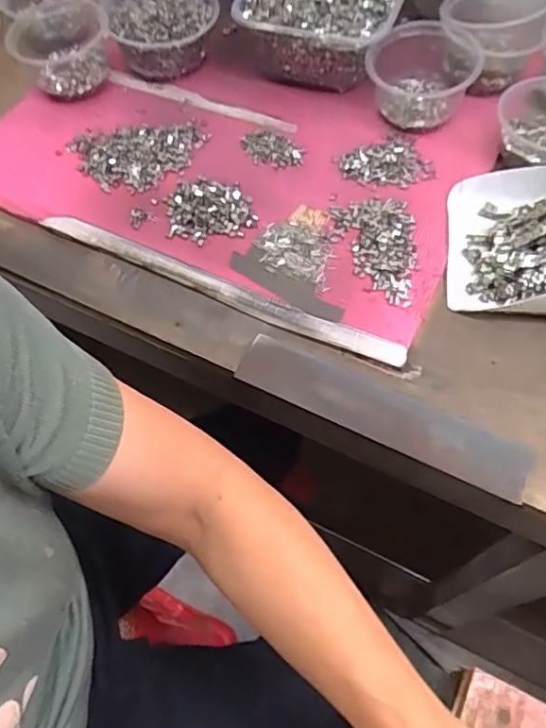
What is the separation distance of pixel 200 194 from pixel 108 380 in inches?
11.87

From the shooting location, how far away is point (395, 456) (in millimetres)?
463

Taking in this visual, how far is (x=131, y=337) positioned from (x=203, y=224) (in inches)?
5.15

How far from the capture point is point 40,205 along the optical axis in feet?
1.90

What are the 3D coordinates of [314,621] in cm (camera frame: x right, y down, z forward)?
(2.3, 14.8, 32.5)

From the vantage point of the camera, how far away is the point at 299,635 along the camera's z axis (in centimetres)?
33.5

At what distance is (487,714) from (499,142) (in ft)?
1.77

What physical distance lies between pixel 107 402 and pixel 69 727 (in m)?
0.30

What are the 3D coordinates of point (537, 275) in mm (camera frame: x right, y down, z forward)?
(228, -76, 499)

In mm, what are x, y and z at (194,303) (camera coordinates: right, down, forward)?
(-74, -56, 532)

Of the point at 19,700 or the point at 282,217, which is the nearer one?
the point at 19,700

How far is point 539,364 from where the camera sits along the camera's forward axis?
0.50 meters

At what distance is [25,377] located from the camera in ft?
0.89

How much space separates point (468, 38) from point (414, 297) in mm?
294

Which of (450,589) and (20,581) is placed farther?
(450,589)

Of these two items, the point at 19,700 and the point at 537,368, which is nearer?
the point at 19,700

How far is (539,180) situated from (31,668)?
22.38 inches

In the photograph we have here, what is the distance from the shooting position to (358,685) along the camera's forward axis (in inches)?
12.25

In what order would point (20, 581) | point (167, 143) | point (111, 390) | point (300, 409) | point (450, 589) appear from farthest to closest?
point (450, 589)
point (167, 143)
point (300, 409)
point (111, 390)
point (20, 581)

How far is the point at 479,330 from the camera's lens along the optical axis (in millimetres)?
516

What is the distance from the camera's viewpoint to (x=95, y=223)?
0.57m

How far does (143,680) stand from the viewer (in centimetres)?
53.8

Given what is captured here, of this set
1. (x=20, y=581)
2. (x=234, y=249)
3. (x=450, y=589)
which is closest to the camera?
(x=20, y=581)
